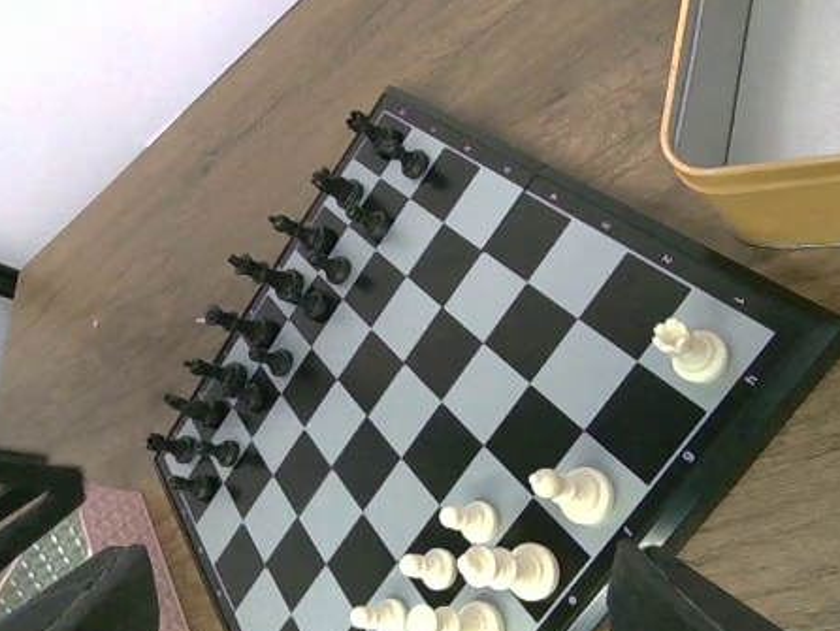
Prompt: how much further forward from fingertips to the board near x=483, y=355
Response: The board near x=483, y=355 is 21 centimetres ahead.

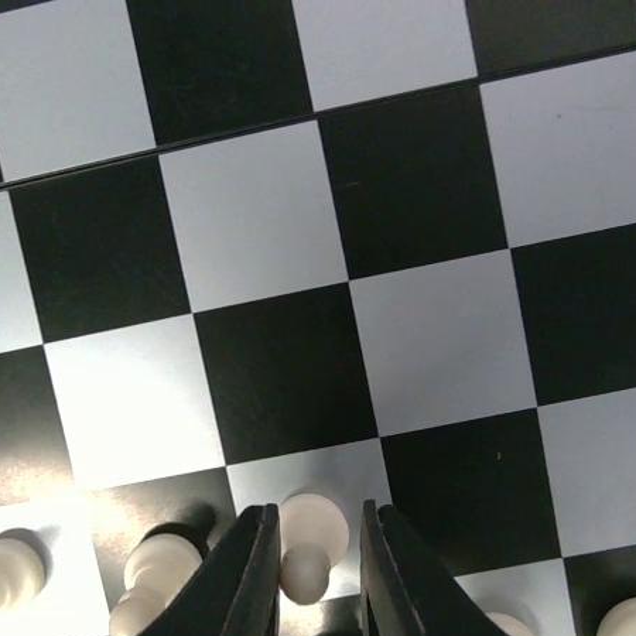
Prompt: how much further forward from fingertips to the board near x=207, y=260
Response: The board near x=207, y=260 is 3 centimetres ahead.

